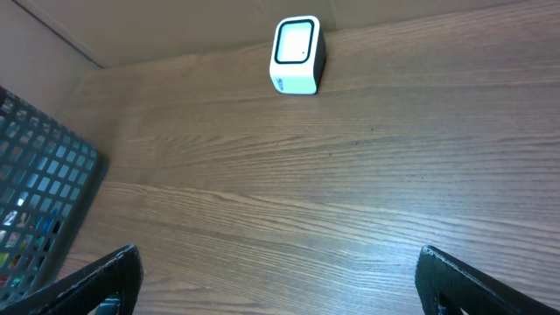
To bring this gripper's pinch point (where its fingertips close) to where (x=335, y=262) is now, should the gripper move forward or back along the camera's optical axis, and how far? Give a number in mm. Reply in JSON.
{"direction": "forward", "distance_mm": 312}

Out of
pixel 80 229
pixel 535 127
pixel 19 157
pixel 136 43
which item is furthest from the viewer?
pixel 136 43

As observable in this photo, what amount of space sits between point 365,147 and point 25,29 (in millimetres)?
1045

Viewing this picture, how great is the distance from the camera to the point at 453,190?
387 millimetres

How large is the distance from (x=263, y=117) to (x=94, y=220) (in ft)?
1.477

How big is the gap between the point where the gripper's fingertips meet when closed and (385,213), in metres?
0.354

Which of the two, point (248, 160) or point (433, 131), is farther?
point (248, 160)

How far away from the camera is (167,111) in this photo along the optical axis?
2.307 feet

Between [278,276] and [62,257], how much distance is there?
19.88 inches

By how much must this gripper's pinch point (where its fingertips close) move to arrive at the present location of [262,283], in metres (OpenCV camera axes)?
(-0.022, 0.161, 0.338)

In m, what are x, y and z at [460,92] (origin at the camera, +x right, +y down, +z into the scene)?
(0.288, -0.100, 0.442)

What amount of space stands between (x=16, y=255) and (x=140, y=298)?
0.832 ft

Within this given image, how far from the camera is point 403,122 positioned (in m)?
0.457

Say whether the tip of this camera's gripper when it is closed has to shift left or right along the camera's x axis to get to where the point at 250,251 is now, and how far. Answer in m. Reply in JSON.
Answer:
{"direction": "left", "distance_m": 0.043}

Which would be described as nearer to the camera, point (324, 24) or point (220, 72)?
point (324, 24)

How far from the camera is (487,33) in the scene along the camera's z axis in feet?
1.530

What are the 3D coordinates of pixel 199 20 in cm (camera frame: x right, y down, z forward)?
(-18.4, -32.3, 67.3)

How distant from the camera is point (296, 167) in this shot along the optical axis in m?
0.497

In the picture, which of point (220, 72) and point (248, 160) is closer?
point (248, 160)

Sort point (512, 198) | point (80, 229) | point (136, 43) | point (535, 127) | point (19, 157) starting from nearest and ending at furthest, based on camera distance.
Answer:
point (512, 198)
point (535, 127)
point (19, 157)
point (80, 229)
point (136, 43)

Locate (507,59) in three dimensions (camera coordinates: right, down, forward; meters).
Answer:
(0.358, -0.151, 0.437)

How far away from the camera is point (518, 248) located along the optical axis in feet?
1.096

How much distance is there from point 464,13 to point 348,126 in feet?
0.954

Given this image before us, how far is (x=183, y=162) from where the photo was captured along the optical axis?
23.90 inches

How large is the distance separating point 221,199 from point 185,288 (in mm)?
160

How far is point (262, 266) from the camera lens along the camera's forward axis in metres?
0.444

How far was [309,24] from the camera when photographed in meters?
0.511
